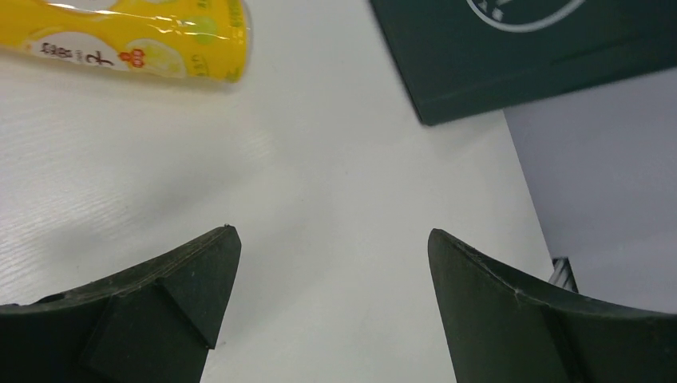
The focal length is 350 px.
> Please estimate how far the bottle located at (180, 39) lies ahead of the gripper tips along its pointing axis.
14.9 centimetres ahead.
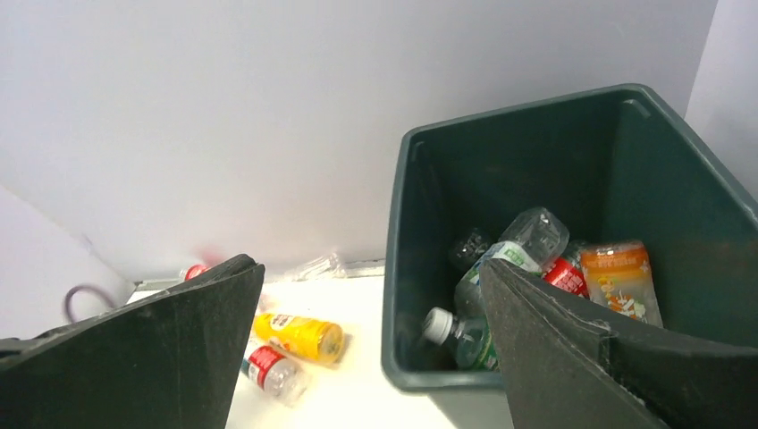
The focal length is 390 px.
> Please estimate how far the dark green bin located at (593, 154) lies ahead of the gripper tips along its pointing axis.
26.8 centimetres ahead.
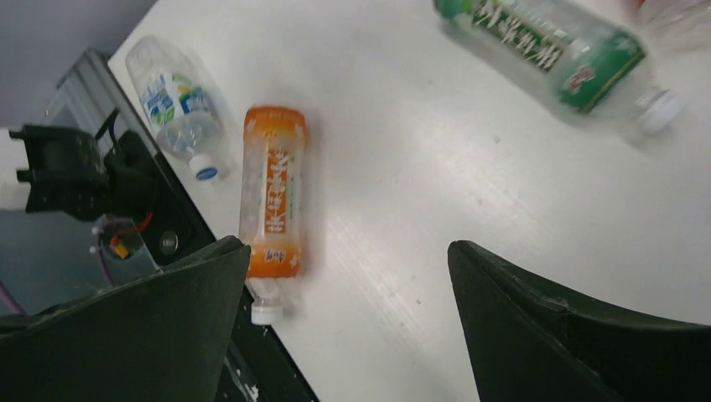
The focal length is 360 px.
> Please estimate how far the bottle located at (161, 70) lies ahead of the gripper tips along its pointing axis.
31.1 centimetres ahead.
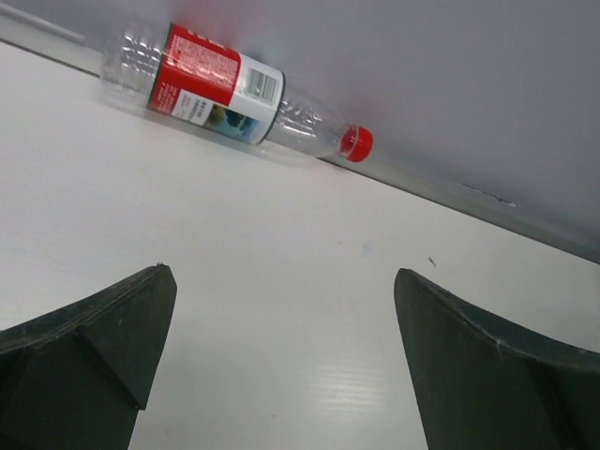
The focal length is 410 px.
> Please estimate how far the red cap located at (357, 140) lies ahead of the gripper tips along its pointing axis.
21.1 centimetres ahead.
